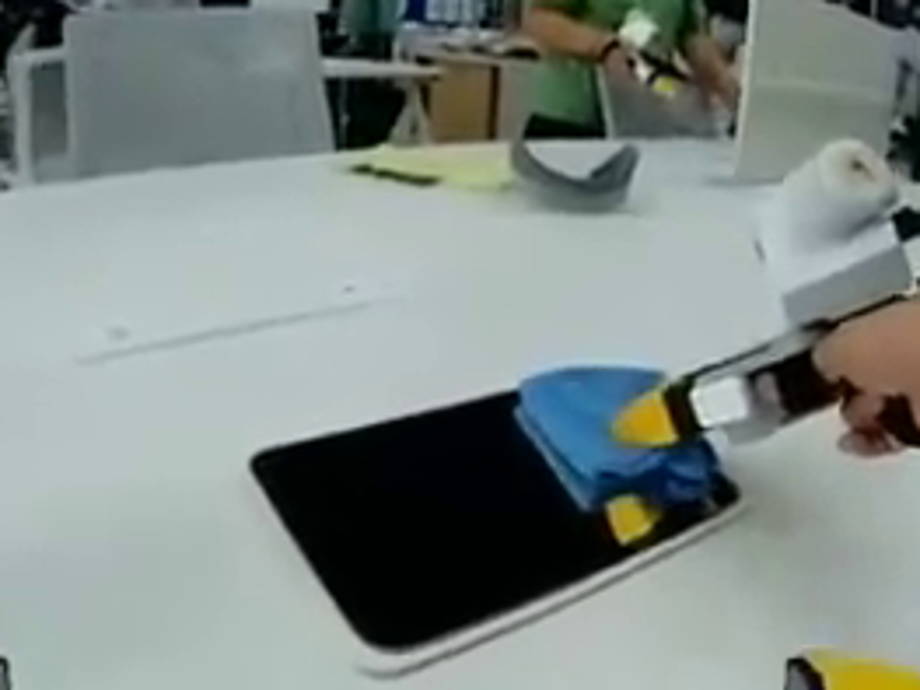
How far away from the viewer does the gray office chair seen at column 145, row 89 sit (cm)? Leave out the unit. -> 108.0
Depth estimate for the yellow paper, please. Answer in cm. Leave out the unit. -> 111.0
